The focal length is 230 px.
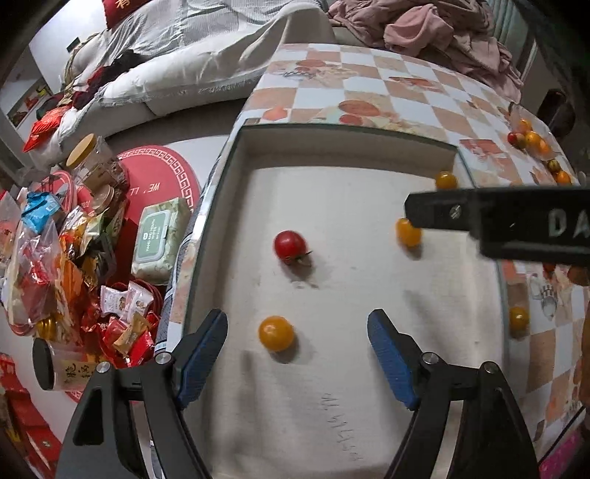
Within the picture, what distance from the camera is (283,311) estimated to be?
0.145 metres

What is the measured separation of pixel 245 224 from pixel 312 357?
0.359ft

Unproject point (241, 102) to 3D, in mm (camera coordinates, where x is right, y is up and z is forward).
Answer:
(-332, 882, 1106)

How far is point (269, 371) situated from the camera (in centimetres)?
13.0

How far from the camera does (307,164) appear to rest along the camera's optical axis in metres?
0.195

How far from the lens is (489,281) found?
0.410ft

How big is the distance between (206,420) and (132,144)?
5.381ft

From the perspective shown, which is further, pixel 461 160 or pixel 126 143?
pixel 126 143

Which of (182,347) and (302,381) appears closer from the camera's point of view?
(182,347)

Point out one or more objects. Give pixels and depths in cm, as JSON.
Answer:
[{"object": "round yellow tomato", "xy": [446, 181], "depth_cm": 16.3}, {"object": "glossy red cherry tomato", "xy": [290, 245], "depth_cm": 14.2}, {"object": "orange-yellow tomato", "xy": [408, 232], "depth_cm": 14.3}, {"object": "yellow cherry tomato", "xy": [277, 332], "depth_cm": 12.2}, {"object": "green wet-wipe pack", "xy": [159, 240], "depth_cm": 32.9}]

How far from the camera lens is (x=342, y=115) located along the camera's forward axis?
227 mm

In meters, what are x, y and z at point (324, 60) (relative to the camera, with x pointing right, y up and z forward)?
(0.049, 0.351, 0.305)

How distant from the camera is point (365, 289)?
0.485 ft

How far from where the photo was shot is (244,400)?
0.123m

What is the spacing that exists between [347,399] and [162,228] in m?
0.367

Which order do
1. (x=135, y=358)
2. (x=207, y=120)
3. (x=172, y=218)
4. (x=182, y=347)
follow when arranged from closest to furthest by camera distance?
(x=182, y=347)
(x=135, y=358)
(x=172, y=218)
(x=207, y=120)

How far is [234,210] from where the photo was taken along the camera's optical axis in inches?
7.03

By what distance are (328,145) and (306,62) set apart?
0.880ft
